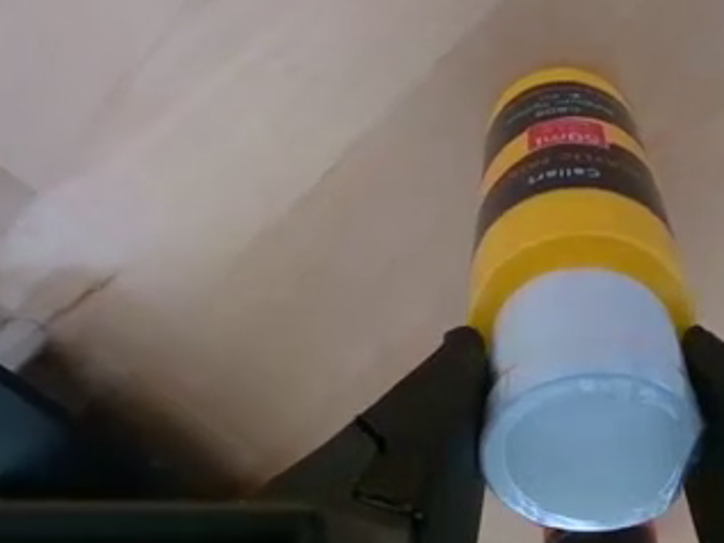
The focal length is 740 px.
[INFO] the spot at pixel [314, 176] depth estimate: 18.6 cm
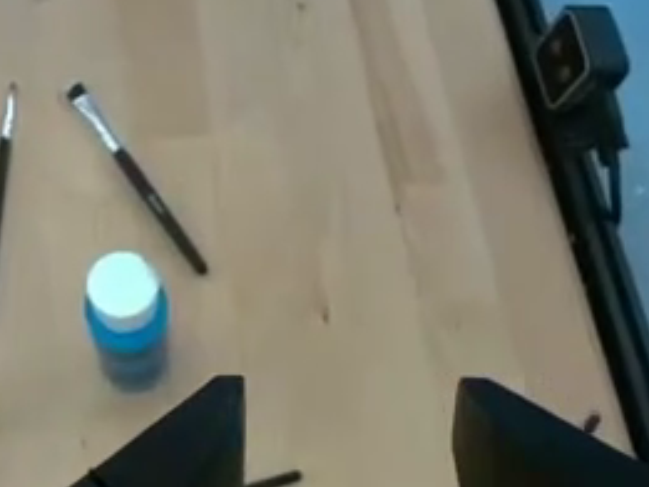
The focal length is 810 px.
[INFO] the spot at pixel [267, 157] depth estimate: 44.8 cm
